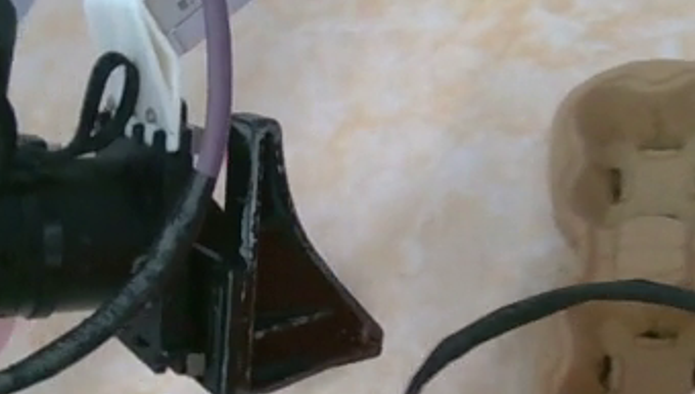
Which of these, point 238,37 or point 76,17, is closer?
point 238,37

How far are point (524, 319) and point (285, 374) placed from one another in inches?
8.03

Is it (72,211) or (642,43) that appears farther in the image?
(642,43)

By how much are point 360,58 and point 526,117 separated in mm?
138

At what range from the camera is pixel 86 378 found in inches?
24.40

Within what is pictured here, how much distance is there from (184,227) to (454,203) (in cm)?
33.3

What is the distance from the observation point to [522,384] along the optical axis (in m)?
0.516

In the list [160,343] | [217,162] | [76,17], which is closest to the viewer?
[217,162]

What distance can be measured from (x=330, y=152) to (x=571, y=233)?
0.219 meters

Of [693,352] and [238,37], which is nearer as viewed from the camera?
[693,352]

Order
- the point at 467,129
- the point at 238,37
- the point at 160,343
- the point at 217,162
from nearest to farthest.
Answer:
the point at 217,162, the point at 160,343, the point at 467,129, the point at 238,37

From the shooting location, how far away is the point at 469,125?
0.608m

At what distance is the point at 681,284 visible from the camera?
1.435 feet

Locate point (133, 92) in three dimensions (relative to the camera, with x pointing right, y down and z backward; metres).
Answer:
(-0.075, -0.036, -0.313)

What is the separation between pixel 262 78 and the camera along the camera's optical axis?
68.5cm

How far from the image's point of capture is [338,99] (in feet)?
2.153

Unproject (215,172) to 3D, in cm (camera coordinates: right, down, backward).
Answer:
(-4.2, -0.7, -28.0)

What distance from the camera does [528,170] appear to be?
0.579 meters

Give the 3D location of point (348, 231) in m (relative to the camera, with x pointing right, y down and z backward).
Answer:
(0.000, 0.025, -0.601)

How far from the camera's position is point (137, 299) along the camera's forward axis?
27.3cm

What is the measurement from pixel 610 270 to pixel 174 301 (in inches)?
9.63

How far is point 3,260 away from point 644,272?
30.6 cm

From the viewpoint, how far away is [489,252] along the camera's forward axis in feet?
1.841
